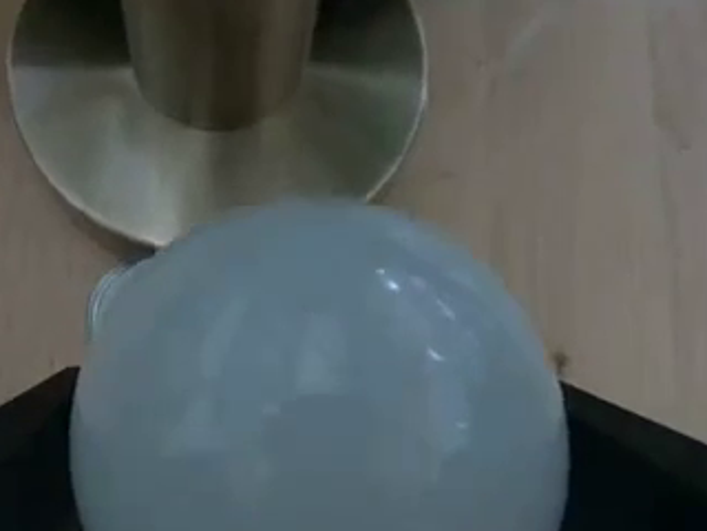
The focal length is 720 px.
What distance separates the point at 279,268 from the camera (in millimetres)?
78

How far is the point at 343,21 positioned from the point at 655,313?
0.100 meters

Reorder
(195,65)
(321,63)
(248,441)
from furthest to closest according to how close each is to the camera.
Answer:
(321,63)
(195,65)
(248,441)

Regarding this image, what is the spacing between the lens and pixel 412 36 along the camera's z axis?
18.1 cm

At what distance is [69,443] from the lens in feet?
0.273

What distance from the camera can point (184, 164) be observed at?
16.3cm

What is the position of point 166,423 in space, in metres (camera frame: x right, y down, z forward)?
(-0.019, 0.016, 0.073)

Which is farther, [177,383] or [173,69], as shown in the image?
[173,69]

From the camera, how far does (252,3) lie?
5.09 inches

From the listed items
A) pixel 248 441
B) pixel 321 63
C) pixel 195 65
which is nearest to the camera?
pixel 248 441

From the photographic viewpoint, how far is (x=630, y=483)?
0.265ft

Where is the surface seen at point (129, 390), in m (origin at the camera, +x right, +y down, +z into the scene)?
(-0.024, 0.014, 0.076)

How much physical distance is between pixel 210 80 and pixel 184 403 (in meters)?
0.093

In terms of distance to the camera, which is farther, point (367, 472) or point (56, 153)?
point (56, 153)

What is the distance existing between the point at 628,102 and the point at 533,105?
0.025m

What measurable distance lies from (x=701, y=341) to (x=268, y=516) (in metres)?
0.138

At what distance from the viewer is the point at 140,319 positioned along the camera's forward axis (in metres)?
0.078

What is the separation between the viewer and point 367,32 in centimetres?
17.9

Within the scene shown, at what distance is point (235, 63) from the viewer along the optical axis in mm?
144

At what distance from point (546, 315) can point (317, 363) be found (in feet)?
0.360

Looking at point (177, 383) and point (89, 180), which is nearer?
point (177, 383)

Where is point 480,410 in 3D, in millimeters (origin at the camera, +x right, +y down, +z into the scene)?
(13, 15, 78)
